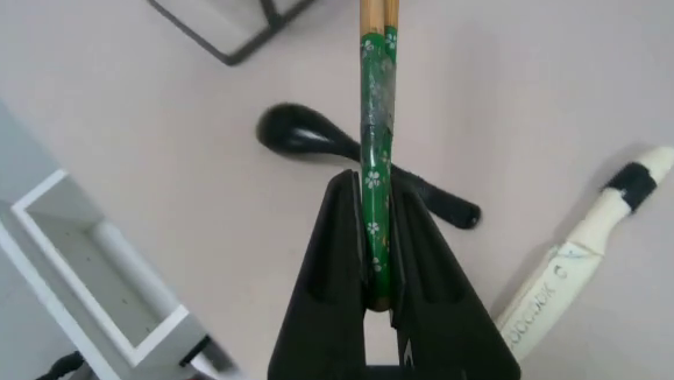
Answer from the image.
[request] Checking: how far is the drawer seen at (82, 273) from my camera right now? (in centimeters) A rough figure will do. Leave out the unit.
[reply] 57
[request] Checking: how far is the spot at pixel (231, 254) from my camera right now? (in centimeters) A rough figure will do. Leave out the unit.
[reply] 25
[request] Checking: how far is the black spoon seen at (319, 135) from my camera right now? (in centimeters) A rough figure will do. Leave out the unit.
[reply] 26
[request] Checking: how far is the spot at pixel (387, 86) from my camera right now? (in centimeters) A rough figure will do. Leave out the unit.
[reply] 11
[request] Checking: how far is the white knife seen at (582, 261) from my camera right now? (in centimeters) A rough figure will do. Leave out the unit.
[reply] 24
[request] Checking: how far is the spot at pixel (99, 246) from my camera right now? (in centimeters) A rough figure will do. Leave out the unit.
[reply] 67
